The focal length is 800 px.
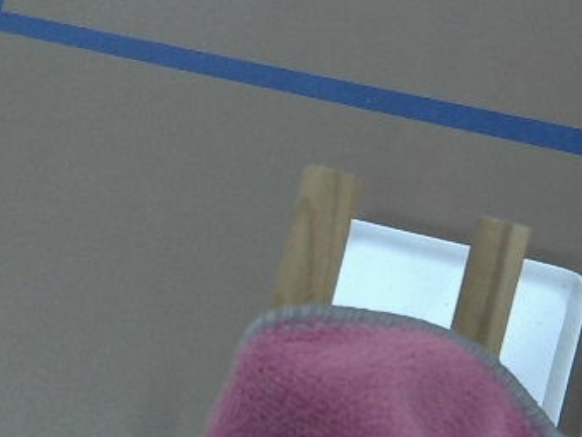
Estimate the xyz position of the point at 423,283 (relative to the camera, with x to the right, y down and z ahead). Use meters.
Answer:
(0.053, 0.026, 0.317)

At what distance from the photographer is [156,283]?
0.358 metres

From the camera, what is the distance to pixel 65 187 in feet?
1.249

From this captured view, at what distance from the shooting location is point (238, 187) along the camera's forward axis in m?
0.352

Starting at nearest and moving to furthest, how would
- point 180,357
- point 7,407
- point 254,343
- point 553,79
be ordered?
point 254,343 → point 553,79 → point 180,357 → point 7,407

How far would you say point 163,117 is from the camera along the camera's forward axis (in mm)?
369

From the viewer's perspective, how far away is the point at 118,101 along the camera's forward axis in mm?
378

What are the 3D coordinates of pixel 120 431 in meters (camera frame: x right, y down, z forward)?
(-0.075, 0.094, 0.353)

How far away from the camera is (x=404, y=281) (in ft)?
1.048

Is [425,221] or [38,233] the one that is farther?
[38,233]

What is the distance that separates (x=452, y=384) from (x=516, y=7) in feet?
0.622

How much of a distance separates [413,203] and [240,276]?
8.1 cm

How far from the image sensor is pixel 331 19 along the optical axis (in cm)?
34.9

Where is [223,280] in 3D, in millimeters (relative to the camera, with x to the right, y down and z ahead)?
(-29, 27, 348)

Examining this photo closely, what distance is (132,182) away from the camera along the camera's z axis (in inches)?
14.55

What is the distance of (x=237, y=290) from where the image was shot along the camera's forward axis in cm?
34.5

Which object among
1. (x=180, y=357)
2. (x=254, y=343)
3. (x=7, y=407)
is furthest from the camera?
(x=7, y=407)

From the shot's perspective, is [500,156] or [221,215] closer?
[500,156]

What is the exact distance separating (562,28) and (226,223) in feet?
0.530

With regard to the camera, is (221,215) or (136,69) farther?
(136,69)

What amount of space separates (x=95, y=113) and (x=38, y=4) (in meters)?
0.067

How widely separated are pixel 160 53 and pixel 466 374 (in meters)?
0.237

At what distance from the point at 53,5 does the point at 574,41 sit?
0.805ft
